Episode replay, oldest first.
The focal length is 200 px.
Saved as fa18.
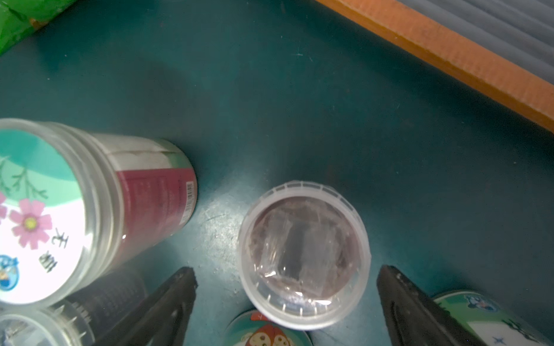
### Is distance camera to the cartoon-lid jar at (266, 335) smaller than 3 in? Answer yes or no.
no

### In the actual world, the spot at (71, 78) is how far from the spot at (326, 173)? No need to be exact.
10 in

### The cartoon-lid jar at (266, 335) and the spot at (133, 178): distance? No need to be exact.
5 in

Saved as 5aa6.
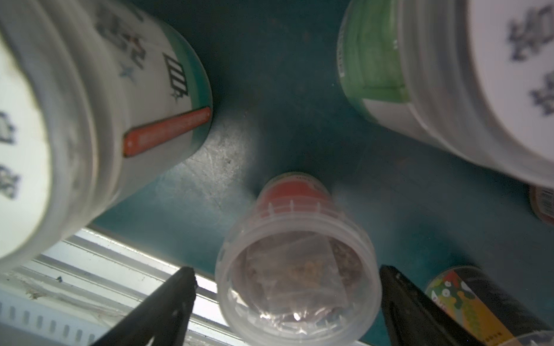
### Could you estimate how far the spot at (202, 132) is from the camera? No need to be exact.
5 in

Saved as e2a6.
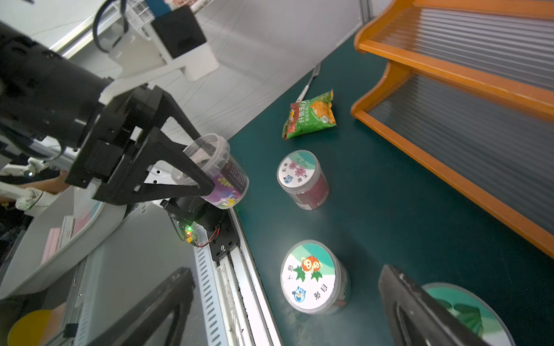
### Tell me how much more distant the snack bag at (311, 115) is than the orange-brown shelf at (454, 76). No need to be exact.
10 in

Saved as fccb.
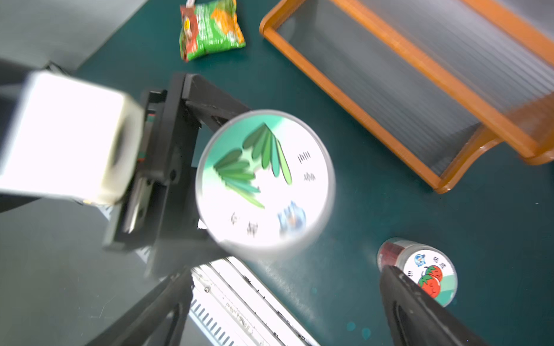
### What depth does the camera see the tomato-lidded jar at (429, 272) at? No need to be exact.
12 in

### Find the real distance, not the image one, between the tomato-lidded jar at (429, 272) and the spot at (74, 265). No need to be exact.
26 in

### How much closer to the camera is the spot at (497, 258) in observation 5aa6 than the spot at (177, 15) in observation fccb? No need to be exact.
14 in

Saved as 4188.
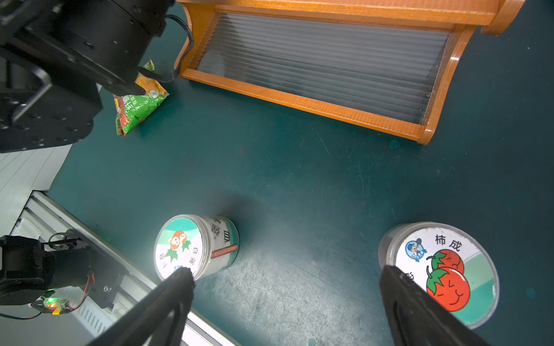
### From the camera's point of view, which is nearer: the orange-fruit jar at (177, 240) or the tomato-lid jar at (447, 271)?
the tomato-lid jar

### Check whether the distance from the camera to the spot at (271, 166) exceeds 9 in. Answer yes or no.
yes

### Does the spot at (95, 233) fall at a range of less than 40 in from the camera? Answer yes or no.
yes

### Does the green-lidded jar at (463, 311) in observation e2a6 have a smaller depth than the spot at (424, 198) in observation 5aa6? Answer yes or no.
no

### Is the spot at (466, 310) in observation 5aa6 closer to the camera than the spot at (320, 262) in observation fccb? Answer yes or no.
yes

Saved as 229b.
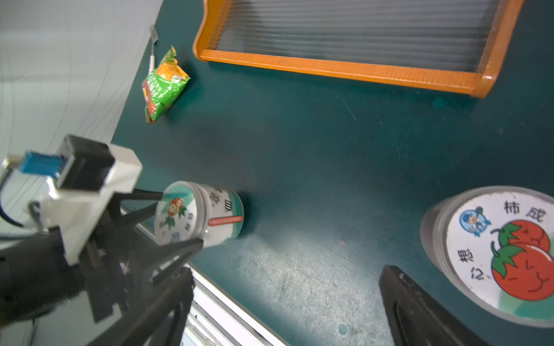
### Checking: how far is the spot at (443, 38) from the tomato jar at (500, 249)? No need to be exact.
10 in

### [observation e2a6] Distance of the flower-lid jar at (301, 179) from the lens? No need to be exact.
14 in

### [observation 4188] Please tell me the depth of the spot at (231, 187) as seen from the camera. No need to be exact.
14 in

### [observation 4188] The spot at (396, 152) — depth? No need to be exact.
12 in

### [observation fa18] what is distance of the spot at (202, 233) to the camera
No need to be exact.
7 in

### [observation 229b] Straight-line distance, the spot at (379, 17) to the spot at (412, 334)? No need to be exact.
14 in

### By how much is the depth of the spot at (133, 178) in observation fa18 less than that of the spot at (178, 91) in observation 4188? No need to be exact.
14 in

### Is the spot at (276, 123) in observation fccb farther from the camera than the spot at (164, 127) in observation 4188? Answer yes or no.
no

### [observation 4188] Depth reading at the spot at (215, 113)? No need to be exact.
17 in

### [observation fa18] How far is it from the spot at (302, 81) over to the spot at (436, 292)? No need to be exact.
8 in

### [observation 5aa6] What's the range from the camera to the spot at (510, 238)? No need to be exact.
6 in

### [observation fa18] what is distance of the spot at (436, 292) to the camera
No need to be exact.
6 in

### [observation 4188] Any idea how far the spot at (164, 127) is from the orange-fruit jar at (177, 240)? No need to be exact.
11 in

